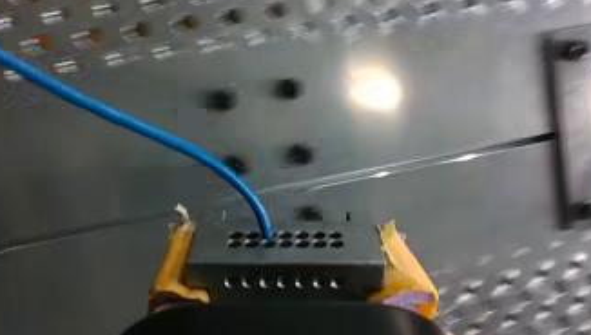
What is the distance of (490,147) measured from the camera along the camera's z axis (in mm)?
268

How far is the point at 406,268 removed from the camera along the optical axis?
0.117 m

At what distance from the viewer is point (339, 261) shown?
11.2 cm

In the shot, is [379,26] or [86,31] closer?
[86,31]

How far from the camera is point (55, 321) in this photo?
236 millimetres

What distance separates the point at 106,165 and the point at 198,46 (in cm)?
6.5

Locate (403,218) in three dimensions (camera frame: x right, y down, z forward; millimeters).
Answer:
(52, 24, 264)

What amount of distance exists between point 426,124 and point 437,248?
62 mm

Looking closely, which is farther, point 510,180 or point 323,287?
point 510,180

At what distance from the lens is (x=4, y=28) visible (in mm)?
214

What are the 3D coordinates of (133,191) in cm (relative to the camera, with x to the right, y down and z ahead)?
(-7.0, 1.0, 23.4)

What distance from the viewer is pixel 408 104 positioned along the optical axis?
10.08 inches

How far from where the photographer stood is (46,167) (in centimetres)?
22.5

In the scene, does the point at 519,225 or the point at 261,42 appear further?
the point at 519,225

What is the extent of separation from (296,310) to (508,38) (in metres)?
0.222

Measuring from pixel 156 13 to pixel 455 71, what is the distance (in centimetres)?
13.8

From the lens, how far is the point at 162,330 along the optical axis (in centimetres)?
7.8

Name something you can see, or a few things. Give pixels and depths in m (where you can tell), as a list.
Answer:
- blue cable [69,93]
- black connector [287,263]: 0.111 m
